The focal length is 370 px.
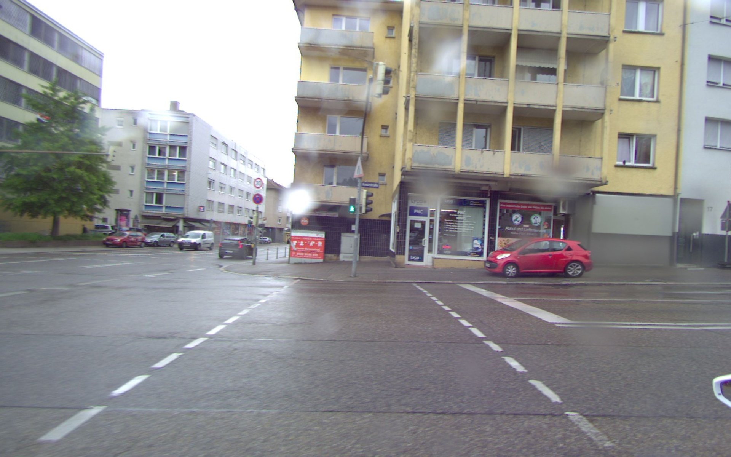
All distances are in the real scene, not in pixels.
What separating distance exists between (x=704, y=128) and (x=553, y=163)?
864 cm

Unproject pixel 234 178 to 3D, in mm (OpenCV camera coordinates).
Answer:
(-21769, -8296, 61152)

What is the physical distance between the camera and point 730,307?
8.00 meters

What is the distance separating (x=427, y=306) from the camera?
17326 millimetres

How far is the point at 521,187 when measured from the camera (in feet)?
56.9

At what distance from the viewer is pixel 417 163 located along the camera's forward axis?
15621 mm

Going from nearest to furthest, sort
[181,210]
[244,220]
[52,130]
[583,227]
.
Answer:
[583,227], [52,130], [181,210], [244,220]

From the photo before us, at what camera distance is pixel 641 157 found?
17.6m

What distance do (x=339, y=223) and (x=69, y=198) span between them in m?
21.8

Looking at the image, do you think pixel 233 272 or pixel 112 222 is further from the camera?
pixel 112 222

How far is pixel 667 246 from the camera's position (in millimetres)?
17349

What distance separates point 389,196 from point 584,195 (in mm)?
10433

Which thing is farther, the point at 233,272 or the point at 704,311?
the point at 233,272

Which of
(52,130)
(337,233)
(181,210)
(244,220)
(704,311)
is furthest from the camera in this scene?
(244,220)

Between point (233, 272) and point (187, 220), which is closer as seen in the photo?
point (233, 272)

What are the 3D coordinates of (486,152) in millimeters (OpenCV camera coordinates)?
(4960, -3180, 15784)

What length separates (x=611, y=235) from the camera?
17.5m

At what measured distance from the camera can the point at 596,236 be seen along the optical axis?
17467 mm

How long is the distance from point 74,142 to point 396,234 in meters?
27.9

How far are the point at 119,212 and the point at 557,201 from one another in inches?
1549

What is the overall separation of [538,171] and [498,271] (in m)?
4.47

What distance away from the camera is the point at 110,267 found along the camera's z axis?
16.4 m

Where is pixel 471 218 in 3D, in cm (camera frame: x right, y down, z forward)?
(479, -55, 1736)
